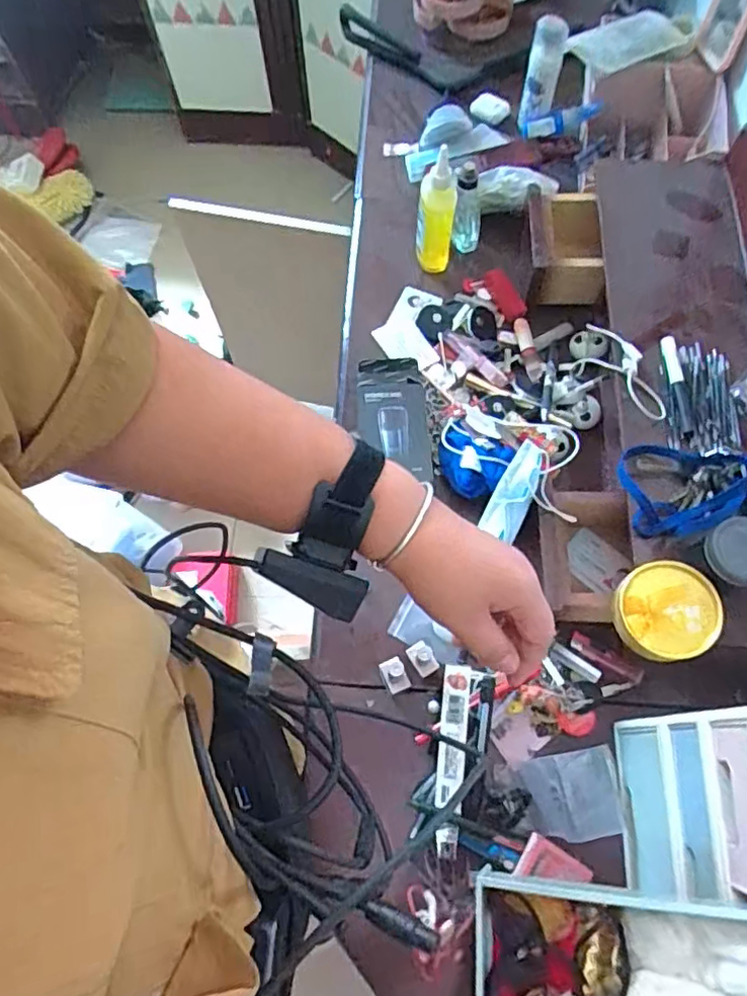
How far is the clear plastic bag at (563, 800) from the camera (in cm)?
57.1
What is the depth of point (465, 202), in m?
0.788
